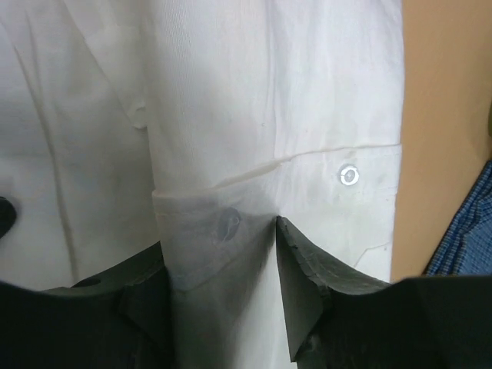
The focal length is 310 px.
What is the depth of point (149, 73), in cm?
10.6
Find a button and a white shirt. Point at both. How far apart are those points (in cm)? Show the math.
Button: at (349, 173), depth ≈ 18.5 cm
White shirt: at (262, 104), depth ≈ 14.5 cm
Difference in the image plane ≈ 6.3 cm
Depth difference = 18.5 - 14.5 = 4.0 cm
Total distance = sqrt(difference in the image plane^2 + depth difference^2) = sqrt(6.3^2 + 4.0^2) = 7.5 cm
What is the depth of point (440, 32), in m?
0.270
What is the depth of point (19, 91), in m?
0.116
